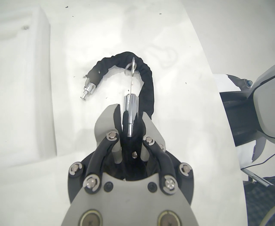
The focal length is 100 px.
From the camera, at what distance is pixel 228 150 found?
21.7 centimetres

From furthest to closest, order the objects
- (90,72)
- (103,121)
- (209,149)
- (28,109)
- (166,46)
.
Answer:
(166,46) → (209,149) → (90,72) → (28,109) → (103,121)

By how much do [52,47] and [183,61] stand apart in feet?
1.013

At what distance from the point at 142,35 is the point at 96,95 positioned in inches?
7.81

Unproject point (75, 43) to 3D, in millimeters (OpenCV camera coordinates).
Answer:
(-126, -160, 220)

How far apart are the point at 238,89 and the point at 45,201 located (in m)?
0.984

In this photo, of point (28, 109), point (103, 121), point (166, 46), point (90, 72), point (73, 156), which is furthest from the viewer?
point (166, 46)

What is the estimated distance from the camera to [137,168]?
106 millimetres

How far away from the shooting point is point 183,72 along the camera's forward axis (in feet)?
0.814

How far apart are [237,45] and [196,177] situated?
205.3cm

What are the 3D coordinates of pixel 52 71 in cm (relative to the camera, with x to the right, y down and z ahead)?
(-15.8, -8.8, 19.8)

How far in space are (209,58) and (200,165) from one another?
142.0cm

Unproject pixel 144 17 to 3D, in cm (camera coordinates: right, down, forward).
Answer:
(3.6, -27.5, 27.3)

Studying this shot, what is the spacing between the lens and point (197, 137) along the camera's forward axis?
0.213m

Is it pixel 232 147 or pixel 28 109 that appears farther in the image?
pixel 232 147

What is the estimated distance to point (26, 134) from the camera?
132 mm

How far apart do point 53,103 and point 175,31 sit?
1.174 ft

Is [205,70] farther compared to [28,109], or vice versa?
[205,70]

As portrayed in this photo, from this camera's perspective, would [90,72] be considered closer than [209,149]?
Yes

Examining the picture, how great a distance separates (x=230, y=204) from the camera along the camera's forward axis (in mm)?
188

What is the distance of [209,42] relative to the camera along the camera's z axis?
3.899ft

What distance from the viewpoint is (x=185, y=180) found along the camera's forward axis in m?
0.064

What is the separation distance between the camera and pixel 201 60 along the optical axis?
0.882ft
